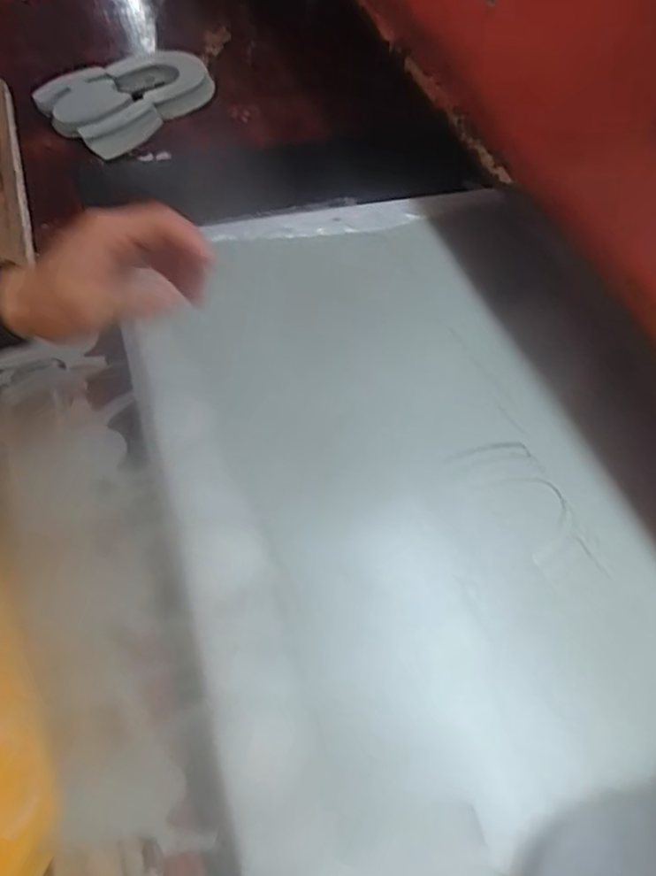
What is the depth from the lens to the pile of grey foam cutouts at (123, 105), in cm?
72.7
